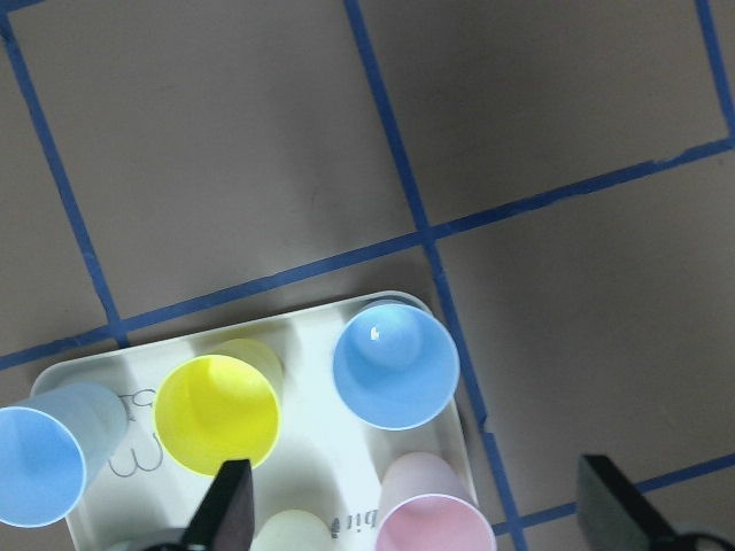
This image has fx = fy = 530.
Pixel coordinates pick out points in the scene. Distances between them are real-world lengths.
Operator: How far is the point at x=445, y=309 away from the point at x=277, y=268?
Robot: ~5.0 inches
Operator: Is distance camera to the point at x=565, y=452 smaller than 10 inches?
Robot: no
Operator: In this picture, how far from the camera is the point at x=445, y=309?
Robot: ~15.6 inches
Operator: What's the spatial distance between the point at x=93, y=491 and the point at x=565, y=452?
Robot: ~14.3 inches
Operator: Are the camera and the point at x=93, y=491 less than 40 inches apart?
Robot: yes
